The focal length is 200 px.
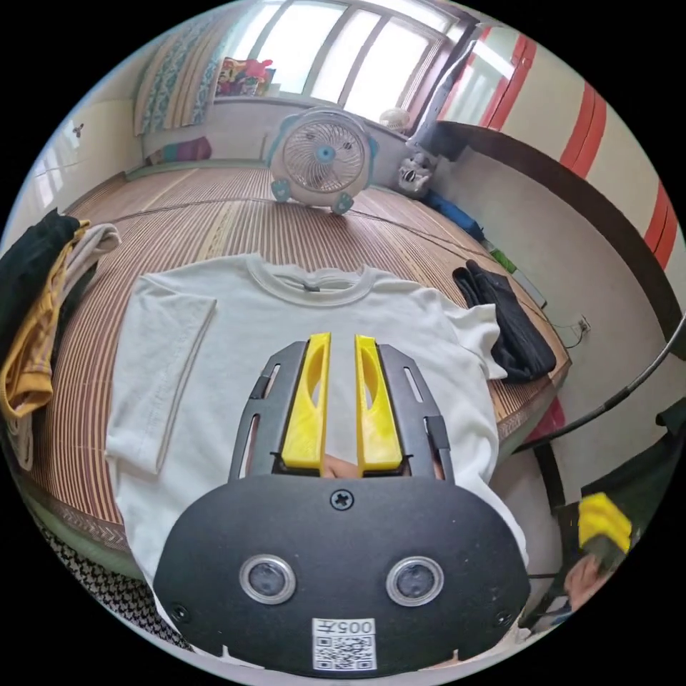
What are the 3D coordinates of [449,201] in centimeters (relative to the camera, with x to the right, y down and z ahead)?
(86.4, -121.6, 127.4)

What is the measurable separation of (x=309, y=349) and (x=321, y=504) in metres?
0.077

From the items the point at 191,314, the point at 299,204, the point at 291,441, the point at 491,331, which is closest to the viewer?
the point at 291,441

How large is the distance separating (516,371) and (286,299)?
0.432 metres

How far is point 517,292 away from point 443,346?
31.85 inches

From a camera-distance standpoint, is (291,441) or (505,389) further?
(505,389)

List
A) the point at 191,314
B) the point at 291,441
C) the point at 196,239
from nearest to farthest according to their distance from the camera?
the point at 291,441 < the point at 191,314 < the point at 196,239

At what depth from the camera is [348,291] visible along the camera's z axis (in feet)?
1.013

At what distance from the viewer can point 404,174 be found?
1.142 m

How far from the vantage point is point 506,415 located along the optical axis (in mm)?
284

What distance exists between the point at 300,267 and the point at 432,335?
0.246 meters

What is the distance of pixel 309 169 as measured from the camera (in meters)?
0.423

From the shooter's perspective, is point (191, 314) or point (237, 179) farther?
point (237, 179)

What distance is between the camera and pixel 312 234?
0.404m

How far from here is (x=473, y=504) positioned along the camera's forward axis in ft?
0.138

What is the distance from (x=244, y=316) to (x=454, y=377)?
0.314 meters

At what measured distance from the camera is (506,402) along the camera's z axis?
30.1 centimetres

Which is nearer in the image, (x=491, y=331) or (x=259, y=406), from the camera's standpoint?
(x=259, y=406)

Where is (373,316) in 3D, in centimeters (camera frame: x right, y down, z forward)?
(4.3, -4.8, 30.6)

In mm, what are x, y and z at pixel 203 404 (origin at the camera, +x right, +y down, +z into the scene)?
(-138, 54, 163)

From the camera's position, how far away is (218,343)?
0.657 ft

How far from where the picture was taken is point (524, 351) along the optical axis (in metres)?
0.328
